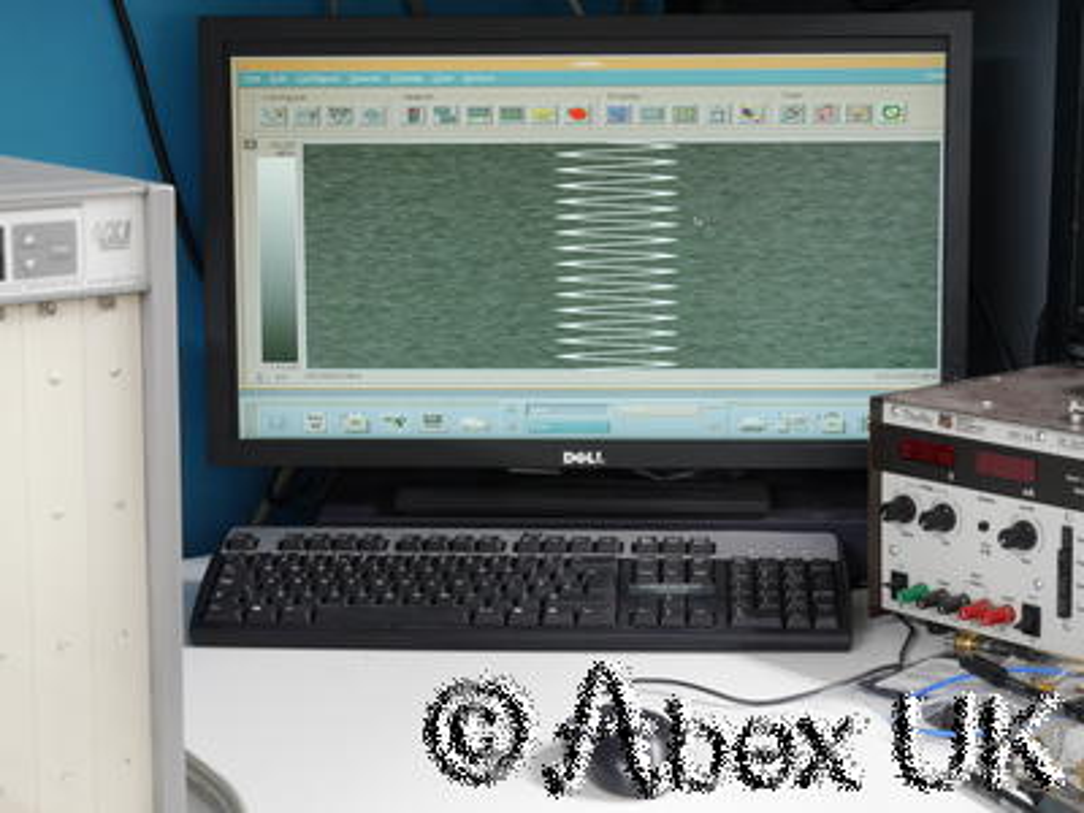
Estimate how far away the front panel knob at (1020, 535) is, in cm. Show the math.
Edge pixels: (997, 536), (1037, 536)
Real span ≈ 2.7 cm
Apparent span = 1037 − 997 = 40 px
Focal length ≈ 2510 px
Distance = focal length × real span ÷ apparent span = 2510 × 2.7 ÷ 40 = 169.4 cm
